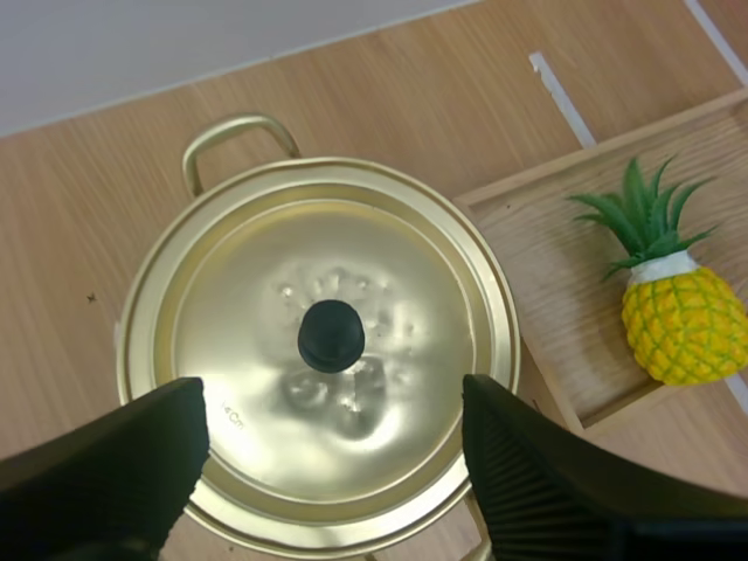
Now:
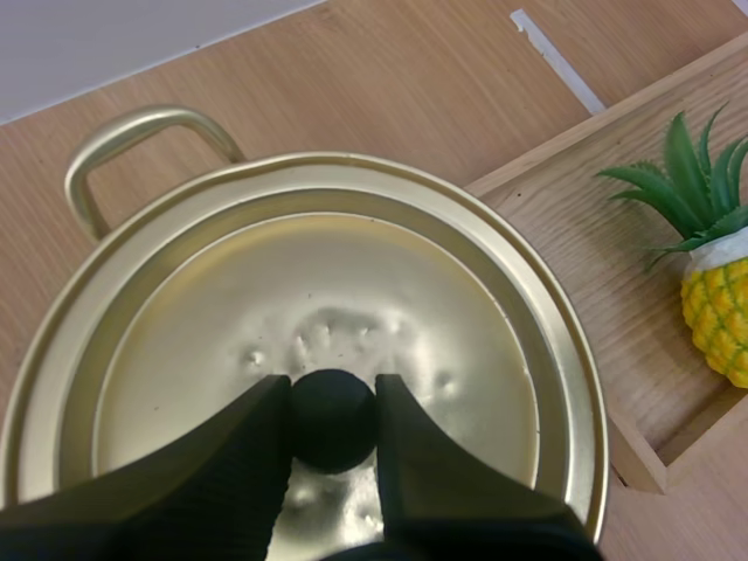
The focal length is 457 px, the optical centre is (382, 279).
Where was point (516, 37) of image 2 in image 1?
[530, 76]
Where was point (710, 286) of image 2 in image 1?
[640, 296]
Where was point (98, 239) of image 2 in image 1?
[195, 196]
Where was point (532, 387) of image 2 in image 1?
[474, 345]
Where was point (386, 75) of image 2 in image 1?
[416, 96]
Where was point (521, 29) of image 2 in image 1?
[536, 70]
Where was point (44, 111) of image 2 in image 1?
[152, 97]
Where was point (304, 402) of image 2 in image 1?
[317, 317]
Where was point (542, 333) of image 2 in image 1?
[491, 305]
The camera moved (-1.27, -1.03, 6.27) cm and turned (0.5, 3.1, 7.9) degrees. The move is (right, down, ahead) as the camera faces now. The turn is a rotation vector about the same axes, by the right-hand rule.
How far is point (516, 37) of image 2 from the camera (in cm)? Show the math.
Match in image 1: (530, 76)
Lens distortion: small
Without the rotation = (530, 76) rotated by (-0.5, -3.1, -7.9) degrees = (474, 67)
Parallax in x = 474 - 516 = -42 px
Pixels from centre = 474 - 382 = 92 px
Depth = (focal length · move right - pixels from centre · move ahead) / parallax = (457 · (-1.27) - 92 · 6.27) / (-42) = (-580.39 - 576.84) / (-42) = -1157.23 / (-42) = 27.6 cm
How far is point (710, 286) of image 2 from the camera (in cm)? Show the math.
Match in image 1: (640, 296)
Lens distortion: small
Without the rotation = (640, 296) rotated by (-0.5, -3.1, -7.9) degrees = (609, 266)
Parallax in x = 609 - 710 = -101 px
Pixels from centre = 609 - 382 = 227 px
Depth = (focal length · move right - pixels from centre · move ahead) / parallax = (457 · (-1.27) - 227 · 6.27) / (-101) = (-580.39 - 1423.29) / (-101) = -2003.68 / (-101) = 19.8 cm
